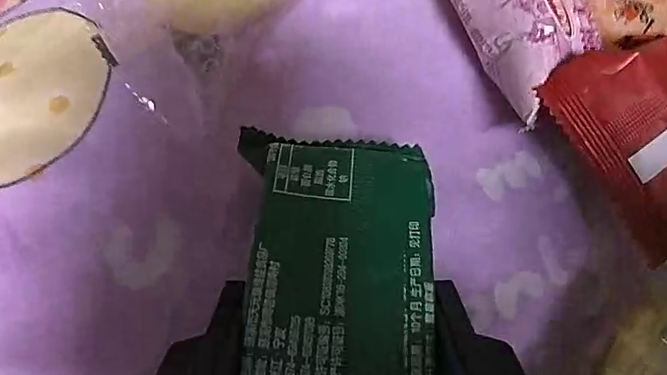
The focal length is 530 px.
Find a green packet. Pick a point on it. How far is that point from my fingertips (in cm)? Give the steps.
Where the fingertips would meet: pixel (332, 299), depth ≈ 13.1 cm
Green packet: pixel (338, 340), depth ≈ 10.1 cm
Ahead = object depth - fingertip depth = 10.1 - 13.1 = -3.0 cm
Right of the fingertips ≈ 0.1 cm
Down from the fingertips ≈ 0.1 cm
Distance = √(ahead² + right² + down²) = √((-3.0)² + 0.1² + 0.1²) = 3.0 cm
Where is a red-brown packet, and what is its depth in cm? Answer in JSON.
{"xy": [631, 110], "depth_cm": 12.6}
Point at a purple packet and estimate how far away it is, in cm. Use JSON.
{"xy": [525, 16], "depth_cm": 14.6}
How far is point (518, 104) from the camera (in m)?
0.151
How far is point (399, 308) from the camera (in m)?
0.106
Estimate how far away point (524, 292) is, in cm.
14.9
